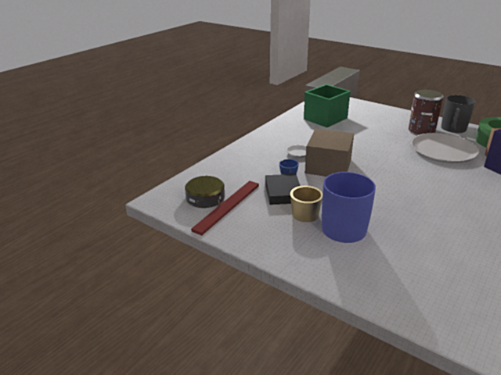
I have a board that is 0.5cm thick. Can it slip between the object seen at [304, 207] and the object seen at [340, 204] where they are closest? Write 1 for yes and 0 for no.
1
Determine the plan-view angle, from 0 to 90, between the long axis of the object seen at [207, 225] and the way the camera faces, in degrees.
32°.
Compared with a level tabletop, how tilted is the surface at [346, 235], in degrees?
85°.
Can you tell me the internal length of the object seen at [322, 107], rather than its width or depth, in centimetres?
9.0cm.
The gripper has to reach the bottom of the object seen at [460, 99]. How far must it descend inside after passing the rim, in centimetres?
7.9cm.
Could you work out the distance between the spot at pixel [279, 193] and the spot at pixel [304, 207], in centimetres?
9.1cm.
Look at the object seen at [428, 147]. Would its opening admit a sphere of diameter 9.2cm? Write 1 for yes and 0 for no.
1
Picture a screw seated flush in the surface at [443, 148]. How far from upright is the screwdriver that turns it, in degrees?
0°.
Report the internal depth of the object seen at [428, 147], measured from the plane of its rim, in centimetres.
1.0cm.
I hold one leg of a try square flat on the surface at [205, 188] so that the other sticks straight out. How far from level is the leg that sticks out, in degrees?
90°.
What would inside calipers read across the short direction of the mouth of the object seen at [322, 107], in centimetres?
8.0cm.
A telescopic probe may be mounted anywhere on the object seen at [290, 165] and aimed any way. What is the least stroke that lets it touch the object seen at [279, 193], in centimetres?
0.8cm.
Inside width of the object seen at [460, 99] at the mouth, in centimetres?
7.1cm.
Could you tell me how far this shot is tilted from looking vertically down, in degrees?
59°.
